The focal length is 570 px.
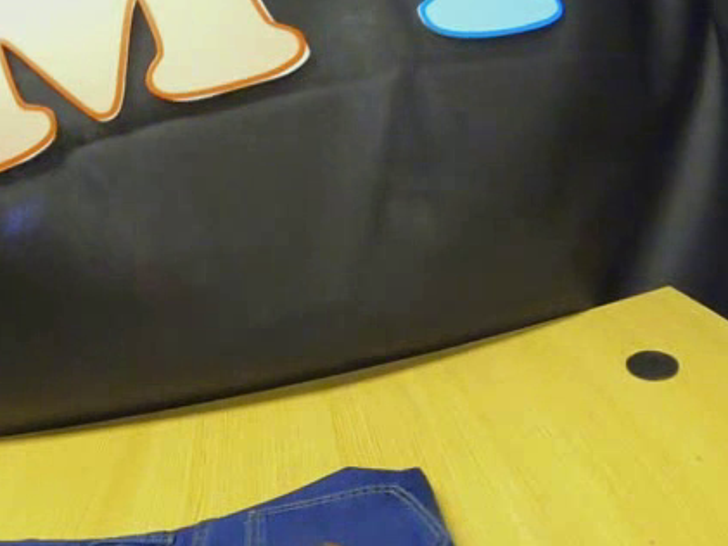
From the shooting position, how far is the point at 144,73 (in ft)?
1.490

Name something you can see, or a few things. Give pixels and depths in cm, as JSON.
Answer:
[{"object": "wall", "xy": [268, 211], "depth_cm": 51.3}, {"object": "worktop", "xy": [614, 470], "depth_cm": 37.4}]

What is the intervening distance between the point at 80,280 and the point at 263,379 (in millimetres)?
226

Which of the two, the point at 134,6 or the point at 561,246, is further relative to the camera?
the point at 561,246

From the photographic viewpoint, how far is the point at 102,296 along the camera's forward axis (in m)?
0.500

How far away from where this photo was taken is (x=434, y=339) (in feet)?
1.956

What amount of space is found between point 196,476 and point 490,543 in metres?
0.271

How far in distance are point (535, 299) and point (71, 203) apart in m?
0.503

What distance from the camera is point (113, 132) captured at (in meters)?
0.458

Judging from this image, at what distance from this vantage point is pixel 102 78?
0.444m

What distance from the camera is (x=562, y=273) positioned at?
0.610 m

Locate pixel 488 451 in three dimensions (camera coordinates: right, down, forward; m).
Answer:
(0.111, 0.159, 0.428)

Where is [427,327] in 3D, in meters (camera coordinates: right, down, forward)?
(0.070, 0.064, 0.590)

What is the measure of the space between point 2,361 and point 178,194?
29.4 cm

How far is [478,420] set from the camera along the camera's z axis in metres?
0.470

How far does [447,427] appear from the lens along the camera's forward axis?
470 mm
